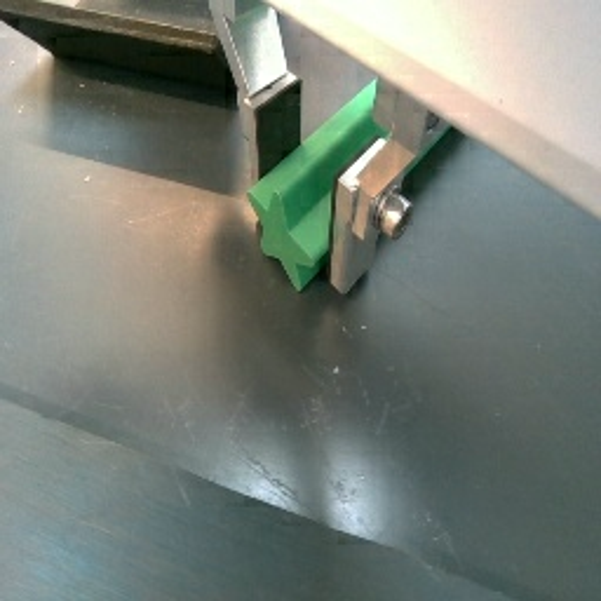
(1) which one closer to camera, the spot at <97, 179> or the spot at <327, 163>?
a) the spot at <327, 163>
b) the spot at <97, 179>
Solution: a) the spot at <327, 163>
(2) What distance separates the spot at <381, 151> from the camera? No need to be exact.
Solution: 4in.
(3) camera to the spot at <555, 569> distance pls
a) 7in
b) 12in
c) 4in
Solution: c) 4in
